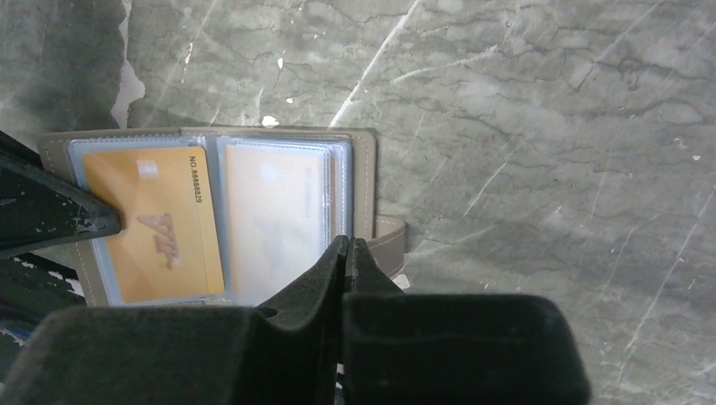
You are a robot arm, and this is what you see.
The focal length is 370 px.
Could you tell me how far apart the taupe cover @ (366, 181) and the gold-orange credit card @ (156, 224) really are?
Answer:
about 10.8 cm
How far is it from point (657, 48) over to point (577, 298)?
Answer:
about 11.4 cm
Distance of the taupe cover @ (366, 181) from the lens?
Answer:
about 18.0 cm
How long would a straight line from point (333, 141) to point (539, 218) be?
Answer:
about 10.3 cm
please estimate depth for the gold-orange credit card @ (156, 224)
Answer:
about 18.4 cm
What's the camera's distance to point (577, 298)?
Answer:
about 17.8 cm
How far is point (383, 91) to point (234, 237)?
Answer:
about 10.8 cm
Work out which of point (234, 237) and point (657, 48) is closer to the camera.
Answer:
point (657, 48)
